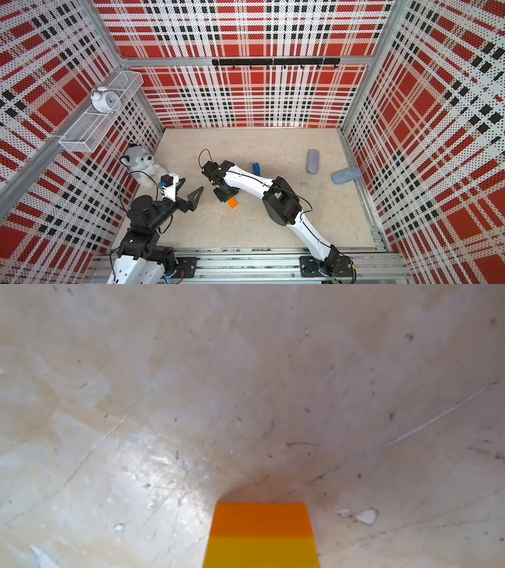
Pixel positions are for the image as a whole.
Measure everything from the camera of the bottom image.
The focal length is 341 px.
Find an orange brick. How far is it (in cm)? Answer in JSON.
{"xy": [262, 518], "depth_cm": 10.8}
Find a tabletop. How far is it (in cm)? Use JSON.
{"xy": [29, 351], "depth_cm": 10.2}
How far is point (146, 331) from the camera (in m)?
0.10
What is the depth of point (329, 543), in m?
0.12
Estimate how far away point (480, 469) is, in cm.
11.5
